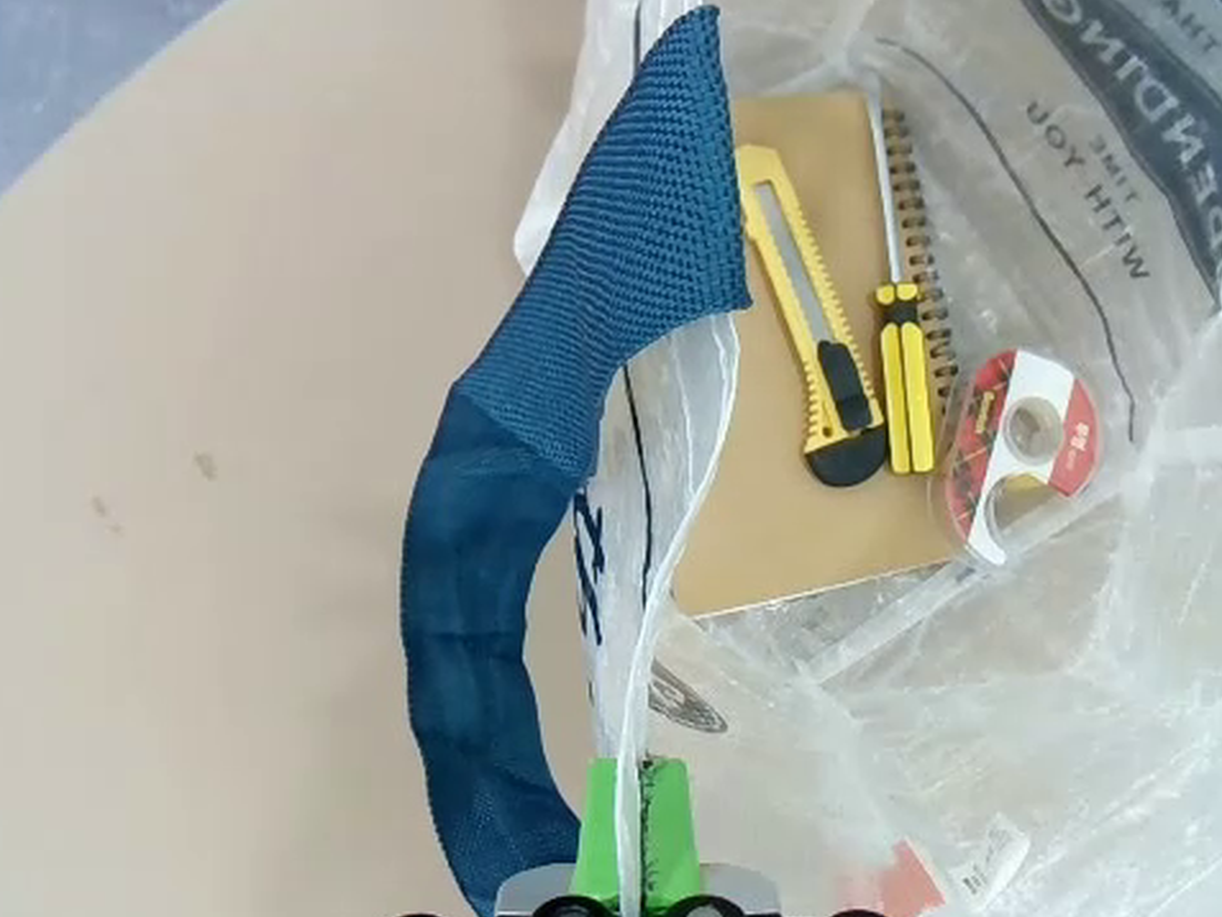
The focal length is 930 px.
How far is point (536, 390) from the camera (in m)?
0.145
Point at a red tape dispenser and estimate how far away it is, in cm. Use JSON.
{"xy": [1026, 426], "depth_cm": 35.4}
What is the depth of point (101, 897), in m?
0.384
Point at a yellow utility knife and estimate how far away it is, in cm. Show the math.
Pixel: (844, 446)
Edges: (769, 150), (855, 482)
Apparent size = √((855 − 769)² + (482 − 150)²) = 343 px
Actual size ≈ 13.5 cm
Distance from the camera = focal length × actual size ÷ apparent size = 930 × 13.5 ÷ 343 = 36.6 cm
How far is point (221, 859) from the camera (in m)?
0.387
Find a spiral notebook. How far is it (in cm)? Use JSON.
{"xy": [774, 536], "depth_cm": 35.7}
